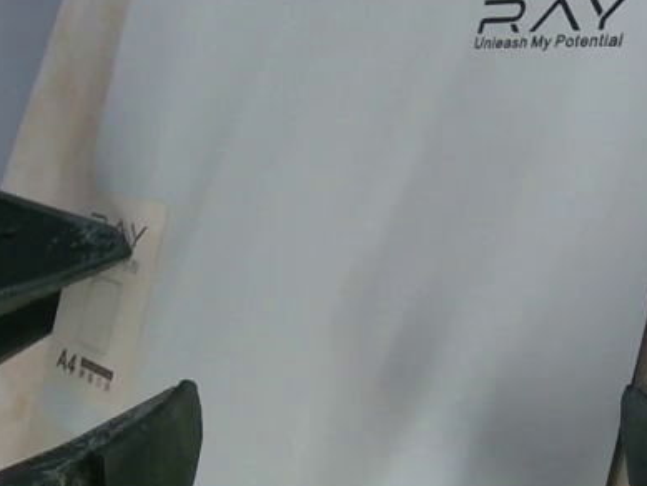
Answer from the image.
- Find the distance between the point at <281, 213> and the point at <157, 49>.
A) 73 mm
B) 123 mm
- B
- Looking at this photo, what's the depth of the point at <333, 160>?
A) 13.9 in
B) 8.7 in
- B
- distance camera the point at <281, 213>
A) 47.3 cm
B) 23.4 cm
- B
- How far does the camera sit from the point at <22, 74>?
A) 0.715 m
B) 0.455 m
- B
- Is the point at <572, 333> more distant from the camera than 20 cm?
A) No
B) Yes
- A
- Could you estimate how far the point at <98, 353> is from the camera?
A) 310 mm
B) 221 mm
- A
